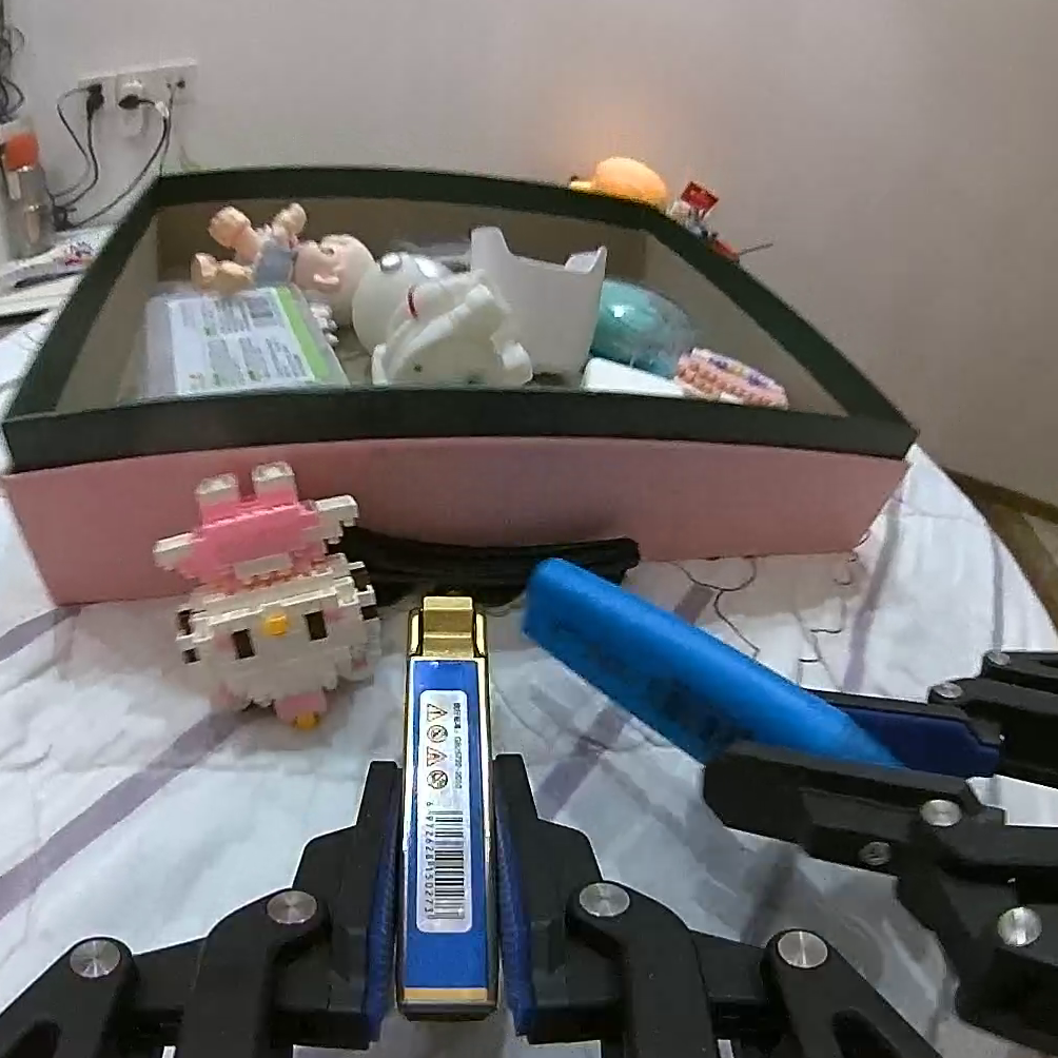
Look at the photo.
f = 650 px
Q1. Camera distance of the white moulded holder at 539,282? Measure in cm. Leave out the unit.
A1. 21.3

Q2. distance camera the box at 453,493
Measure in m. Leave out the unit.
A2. 0.156

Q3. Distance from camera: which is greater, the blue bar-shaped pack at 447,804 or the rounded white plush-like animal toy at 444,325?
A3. rounded white plush-like animal toy

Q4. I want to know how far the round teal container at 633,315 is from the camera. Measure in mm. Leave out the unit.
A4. 247

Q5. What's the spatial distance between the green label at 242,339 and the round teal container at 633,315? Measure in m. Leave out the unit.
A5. 0.163

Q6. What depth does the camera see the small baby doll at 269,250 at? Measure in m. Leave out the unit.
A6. 0.211

